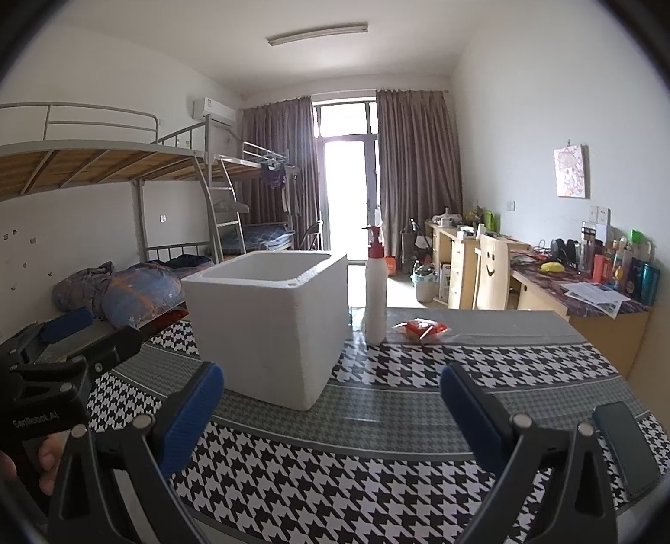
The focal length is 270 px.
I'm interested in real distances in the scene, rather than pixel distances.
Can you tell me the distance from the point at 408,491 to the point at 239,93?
4977 millimetres

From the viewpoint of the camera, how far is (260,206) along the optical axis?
404.9 centimetres

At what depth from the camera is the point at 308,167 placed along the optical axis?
3.73 m

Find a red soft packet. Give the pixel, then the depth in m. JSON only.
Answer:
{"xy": [422, 328], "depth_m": 0.436}

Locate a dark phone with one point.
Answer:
[624, 448]

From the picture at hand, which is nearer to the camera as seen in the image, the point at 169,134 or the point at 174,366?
the point at 174,366

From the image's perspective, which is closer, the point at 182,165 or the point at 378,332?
the point at 378,332

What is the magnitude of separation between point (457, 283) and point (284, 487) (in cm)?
197.3

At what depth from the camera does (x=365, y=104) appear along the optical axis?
3.51m

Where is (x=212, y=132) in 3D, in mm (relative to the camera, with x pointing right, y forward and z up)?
(-1754, 3184, 2068)

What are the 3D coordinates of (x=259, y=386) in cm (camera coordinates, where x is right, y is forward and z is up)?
(-9.2, 29.5, -14.0)

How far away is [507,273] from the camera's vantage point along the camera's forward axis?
0.92 m

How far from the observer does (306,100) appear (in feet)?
11.46

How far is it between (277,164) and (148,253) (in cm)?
181.9

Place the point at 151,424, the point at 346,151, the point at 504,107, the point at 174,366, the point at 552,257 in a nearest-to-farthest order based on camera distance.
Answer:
the point at 151,424 → the point at 174,366 → the point at 552,257 → the point at 504,107 → the point at 346,151

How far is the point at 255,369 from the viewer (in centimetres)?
28.9

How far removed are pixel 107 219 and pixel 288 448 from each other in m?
2.64

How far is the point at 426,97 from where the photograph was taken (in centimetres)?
315.5

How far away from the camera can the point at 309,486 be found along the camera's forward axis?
0.18 m
